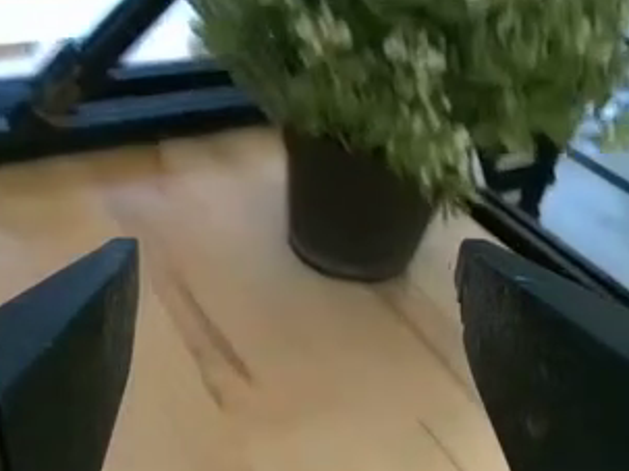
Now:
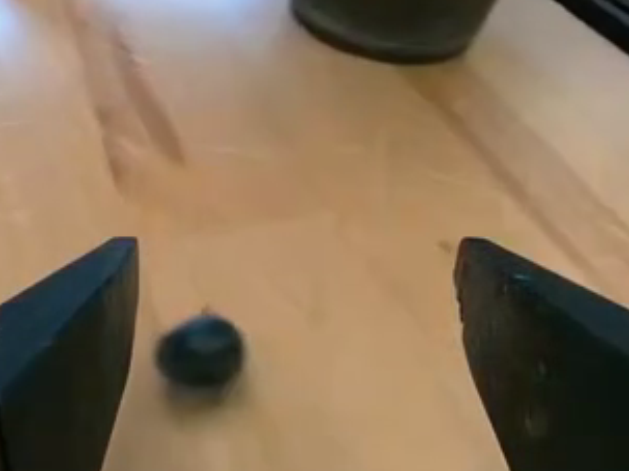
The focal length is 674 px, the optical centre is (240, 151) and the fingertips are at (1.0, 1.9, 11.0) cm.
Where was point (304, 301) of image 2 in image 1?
out of view
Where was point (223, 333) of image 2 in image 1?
out of view
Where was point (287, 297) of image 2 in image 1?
out of view
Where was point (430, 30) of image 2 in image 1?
[386, 263]
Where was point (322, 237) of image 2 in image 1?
[351, 429]
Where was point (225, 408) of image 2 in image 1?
out of view
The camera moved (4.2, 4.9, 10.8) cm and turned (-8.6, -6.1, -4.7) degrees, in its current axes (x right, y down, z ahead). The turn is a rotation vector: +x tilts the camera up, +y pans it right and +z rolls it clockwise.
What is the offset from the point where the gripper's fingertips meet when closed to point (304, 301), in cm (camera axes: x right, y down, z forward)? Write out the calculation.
Match in image 1: out of view, so can't triangulate
Depth by eye: about 13.9 cm
Right of the camera = (x - centre x) * depth / focal length = (304 - 240) * 13.9 / 674 = 1.3 cm
Down from the camera = (y - centre y) * depth / focal length = (301 - 151) * 13.9 / 674 = 3.1 cm
From the fingertips = (right, down, depth) - fingertips = (1.3, 3.1, 13.9) - (1.0, 1.9, 11.0) = (0.3, 1.2, 2.9) cm
Would the fingertips close on that exact spot? no
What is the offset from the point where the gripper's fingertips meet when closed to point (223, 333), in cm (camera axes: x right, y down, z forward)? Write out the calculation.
Match in image 1: out of view, so can't triangulate
Depth by eye: about 12.1 cm
Right of the camera = (x - centre x) * depth / focal length = (223 - 240) * 12.1 / 674 = -0.3 cm
Down from the camera = (y - centre y) * depth / focal length = (333 - 151) * 12.1 / 674 = 3.3 cm
From the fingertips = (right, down, depth) - fingertips = (-0.3, 3.3, 12.1) - (1.0, 1.9, 11.0) = (-1.3, 1.4, 1.1) cm
Would the fingertips close on that exact spot? maybe
